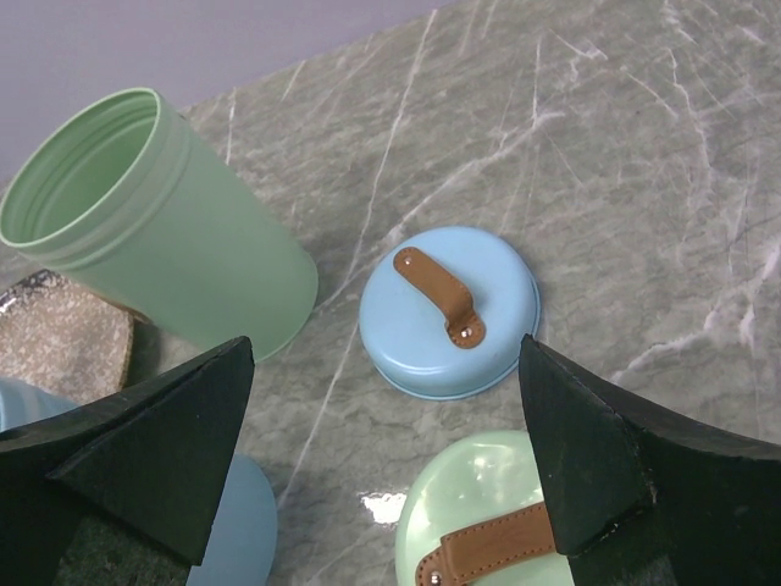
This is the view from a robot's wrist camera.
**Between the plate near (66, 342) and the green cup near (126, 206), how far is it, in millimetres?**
271 mm

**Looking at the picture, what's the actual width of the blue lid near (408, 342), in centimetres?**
10.4 cm

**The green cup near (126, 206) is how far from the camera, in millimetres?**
222 mm

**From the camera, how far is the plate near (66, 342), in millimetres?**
418 mm

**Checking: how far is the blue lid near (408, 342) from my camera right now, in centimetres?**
27.3 cm

